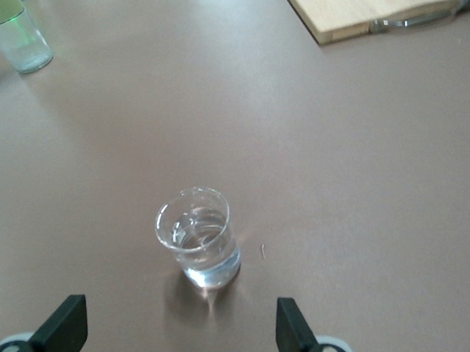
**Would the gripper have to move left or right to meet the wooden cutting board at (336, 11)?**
right

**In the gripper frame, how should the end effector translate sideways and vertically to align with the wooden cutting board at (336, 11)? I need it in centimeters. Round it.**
18cm right, then 25cm up

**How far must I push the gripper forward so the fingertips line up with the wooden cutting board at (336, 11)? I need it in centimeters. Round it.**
29cm

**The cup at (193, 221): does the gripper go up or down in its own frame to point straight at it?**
up

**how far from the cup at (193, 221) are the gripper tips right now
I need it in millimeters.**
94mm

